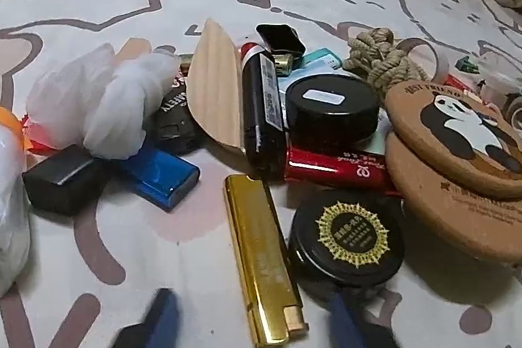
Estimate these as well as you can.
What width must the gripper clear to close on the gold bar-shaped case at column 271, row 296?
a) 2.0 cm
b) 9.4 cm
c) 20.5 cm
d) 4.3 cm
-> a
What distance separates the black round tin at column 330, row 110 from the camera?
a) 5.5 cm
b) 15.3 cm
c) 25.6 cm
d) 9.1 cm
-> b
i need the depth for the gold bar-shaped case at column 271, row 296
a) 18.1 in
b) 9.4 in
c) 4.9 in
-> c
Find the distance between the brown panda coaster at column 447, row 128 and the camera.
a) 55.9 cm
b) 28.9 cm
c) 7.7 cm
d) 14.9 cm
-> d
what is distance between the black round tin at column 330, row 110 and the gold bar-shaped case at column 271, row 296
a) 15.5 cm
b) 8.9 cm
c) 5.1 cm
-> b
